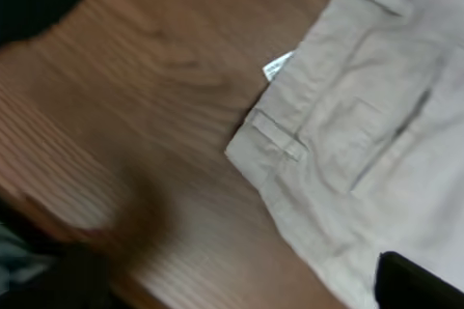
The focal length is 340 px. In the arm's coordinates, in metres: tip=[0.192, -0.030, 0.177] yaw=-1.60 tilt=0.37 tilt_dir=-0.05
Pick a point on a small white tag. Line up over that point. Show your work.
Small white tag: at (270, 68)
Going straight down, the gripper lands at: (240, 167)
Offset right in the image ≈ 0.024 m
Offset up in the image ≈ 0.081 m
Image right, in the arm's axes = (cos(yaw), sin(yaw)) = (cos(-1.60), sin(-1.60)) = (-0.029, -1.000)
Image up, in the arm's axes = (-sin(yaw), cos(yaw)) = (1.000, -0.029)
Move = offset right · image right + offset up · image up = 0.024 · (-0.029, -1.000) + 0.081 · (1.000, -0.029) = (0.080, -0.026) m
New position = tip + move = (0.192, -0.030) + (0.080, -0.026) = (0.272, -0.056) m
Distance to move = √(0.080² + (-0.026)²) = 0.084 m
Lined up before the move (within 0.02 m)? 0.084 ≥ 0.02, so no
